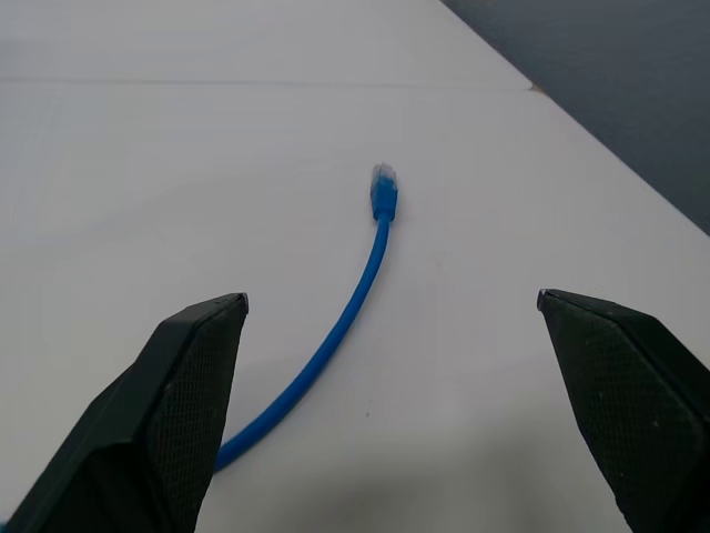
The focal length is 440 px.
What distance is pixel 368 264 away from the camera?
0.17m

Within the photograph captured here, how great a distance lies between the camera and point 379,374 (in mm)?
146

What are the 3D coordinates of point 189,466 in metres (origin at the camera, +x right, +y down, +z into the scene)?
(-0.025, 0.032, 0.069)

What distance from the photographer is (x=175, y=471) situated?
0.212 ft

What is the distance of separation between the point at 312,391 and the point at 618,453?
0.285 ft

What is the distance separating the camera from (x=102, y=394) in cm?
6.2

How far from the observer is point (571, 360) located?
0.09 metres

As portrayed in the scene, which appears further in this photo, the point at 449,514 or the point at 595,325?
the point at 449,514

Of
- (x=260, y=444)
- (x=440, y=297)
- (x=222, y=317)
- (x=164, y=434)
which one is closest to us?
(x=164, y=434)

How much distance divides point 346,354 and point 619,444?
0.294ft

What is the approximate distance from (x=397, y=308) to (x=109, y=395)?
118 millimetres

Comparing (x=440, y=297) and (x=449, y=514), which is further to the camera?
(x=440, y=297)

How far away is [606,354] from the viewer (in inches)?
2.97

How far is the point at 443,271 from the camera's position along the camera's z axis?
0.609 feet

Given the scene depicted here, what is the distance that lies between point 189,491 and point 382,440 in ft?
0.23

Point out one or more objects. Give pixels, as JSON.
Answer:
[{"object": "blue cable", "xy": [358, 298]}, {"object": "clear plug", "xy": [382, 179]}]

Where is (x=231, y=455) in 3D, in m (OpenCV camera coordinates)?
(-0.032, 0.051, 0.117)

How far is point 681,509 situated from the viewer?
60mm
